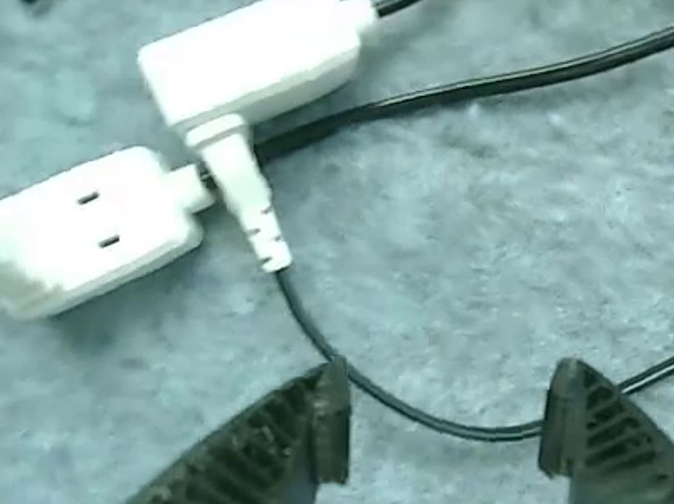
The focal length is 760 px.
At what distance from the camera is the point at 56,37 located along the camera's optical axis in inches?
8.33

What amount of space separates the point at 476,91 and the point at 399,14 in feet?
0.096

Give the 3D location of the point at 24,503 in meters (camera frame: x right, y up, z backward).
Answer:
(-0.084, -0.068, -0.215)

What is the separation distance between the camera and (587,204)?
0.195m

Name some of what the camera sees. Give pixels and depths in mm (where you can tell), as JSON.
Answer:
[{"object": "thin black wire", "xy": [422, 419]}, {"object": "plug", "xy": [242, 183], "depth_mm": 185}]

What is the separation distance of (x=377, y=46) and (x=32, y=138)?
0.095m

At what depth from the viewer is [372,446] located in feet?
0.671

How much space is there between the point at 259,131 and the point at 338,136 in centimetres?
2.1

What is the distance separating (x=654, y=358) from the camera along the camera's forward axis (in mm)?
194

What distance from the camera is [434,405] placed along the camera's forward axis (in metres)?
0.202

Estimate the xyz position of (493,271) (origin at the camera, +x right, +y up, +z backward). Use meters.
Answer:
(0.041, -0.005, -0.198)

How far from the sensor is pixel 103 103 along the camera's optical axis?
0.210 m

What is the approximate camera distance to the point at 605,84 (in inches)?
7.67

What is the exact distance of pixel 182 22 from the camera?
208 millimetres

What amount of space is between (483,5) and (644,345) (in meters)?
0.100
